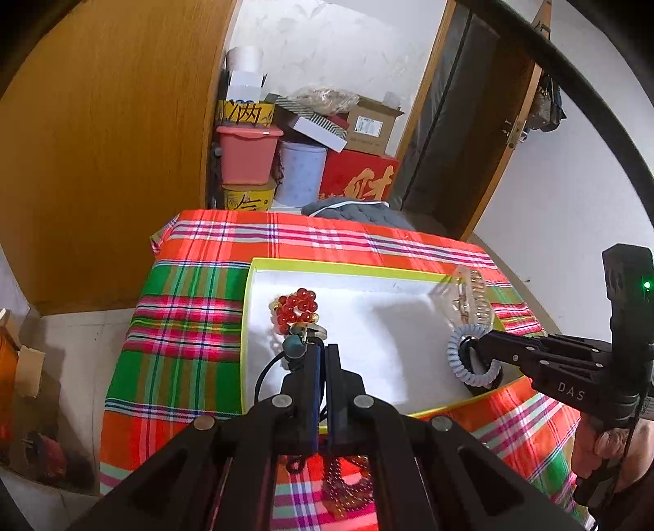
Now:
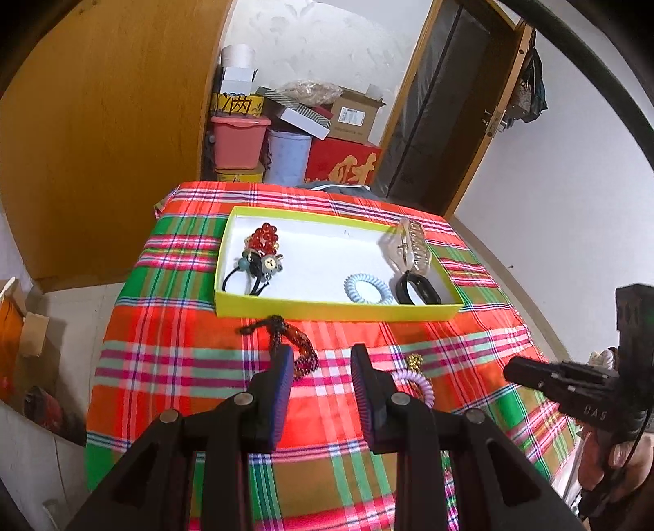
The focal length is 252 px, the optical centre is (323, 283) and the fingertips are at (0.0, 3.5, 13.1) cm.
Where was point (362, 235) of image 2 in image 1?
[412, 287]
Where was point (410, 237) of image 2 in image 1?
[472, 292]
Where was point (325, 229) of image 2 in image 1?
[369, 283]
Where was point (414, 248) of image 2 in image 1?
[478, 309]
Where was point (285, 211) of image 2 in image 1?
[321, 262]
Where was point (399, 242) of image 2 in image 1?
[456, 294]
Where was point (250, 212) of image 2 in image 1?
[276, 265]
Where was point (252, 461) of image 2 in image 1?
out of view
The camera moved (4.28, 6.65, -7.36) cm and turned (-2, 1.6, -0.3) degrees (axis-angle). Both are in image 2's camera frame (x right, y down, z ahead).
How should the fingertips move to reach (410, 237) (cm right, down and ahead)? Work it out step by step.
Match in image 1: (472, 292)
Lens distortion: too large to triangulate
Depth: about 32.7 cm
Right of the camera: about 11.8 cm
Down from the camera: about -6.4 cm
From the fingertips = (right, down, depth) - fingertips = (11.8, -6.4, 32.7) - (0.0, 3.5, 13.1) = (11.8, -9.9, 19.6) cm
Between the fingers? no
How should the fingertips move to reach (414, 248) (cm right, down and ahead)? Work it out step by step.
Match in image 1: (478, 309)
Lens distortion: too large to triangulate
Depth: about 32.0 cm
Right of the camera: about 12.2 cm
Down from the camera: about -4.7 cm
From the fingertips = (right, down, depth) - fingertips = (12.2, -4.7, 32.0) - (0.0, 3.5, 13.1) = (12.2, -8.2, 18.9) cm
Between the fingers? no
